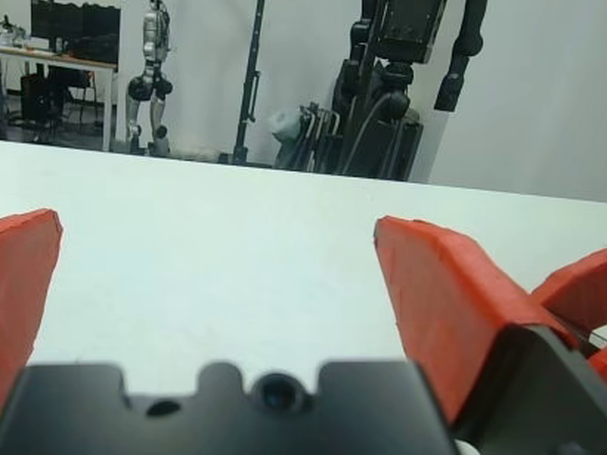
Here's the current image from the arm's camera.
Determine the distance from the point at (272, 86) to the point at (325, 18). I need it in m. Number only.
0.49
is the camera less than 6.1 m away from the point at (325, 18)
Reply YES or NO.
YES
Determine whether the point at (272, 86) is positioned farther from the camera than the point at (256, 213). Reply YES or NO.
YES
